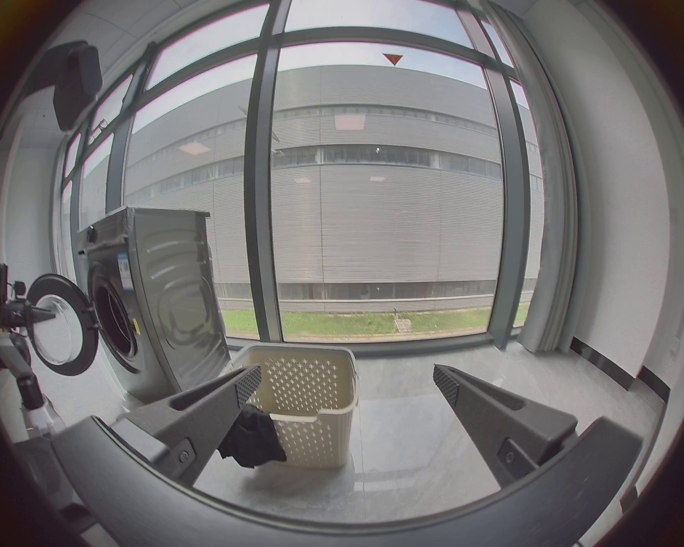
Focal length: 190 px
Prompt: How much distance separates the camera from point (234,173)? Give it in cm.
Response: 84.7

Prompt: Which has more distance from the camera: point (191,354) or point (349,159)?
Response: point (349,159)

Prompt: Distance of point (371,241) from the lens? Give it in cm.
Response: 92.2

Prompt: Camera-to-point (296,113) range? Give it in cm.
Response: 75.2

